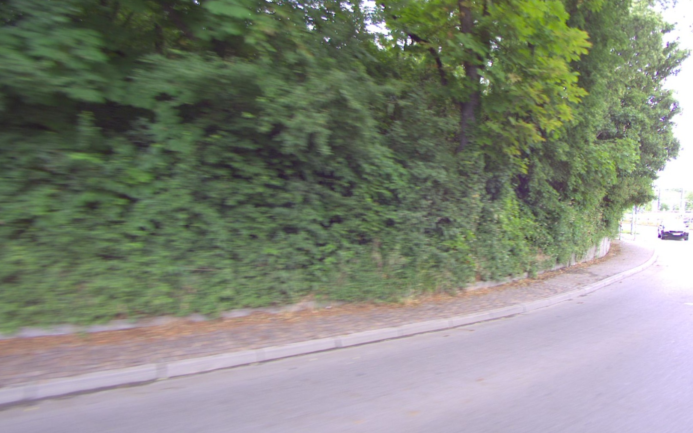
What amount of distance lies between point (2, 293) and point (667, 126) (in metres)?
25.5

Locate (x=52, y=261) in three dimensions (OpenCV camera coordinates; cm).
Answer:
(-339, 50, 503)

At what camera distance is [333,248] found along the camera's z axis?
6781 mm

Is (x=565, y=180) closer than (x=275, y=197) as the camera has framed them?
No

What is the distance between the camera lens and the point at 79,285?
506 cm

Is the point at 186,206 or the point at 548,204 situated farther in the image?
the point at 548,204

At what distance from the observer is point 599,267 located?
12.4 meters

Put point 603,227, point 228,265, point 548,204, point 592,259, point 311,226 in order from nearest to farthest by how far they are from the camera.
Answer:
point 228,265 < point 311,226 < point 548,204 < point 592,259 < point 603,227

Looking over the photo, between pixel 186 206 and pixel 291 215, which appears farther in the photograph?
pixel 291 215

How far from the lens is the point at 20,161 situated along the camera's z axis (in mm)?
4904

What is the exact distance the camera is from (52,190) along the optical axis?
5159 mm

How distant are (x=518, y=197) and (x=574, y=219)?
287 cm

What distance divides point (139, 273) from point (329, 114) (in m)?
3.10

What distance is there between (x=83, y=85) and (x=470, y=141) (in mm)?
6569

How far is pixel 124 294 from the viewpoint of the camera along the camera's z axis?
516 cm

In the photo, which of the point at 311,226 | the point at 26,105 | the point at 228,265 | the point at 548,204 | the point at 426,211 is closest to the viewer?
the point at 26,105

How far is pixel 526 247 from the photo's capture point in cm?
1060

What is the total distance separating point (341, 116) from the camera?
19.1ft

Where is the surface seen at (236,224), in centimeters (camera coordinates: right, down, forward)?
(-159, 12, 617)

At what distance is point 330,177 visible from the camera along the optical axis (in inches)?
273

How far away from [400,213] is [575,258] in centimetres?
923

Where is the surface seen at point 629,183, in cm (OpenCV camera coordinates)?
(1111, -124, 1603)

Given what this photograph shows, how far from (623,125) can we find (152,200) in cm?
1761
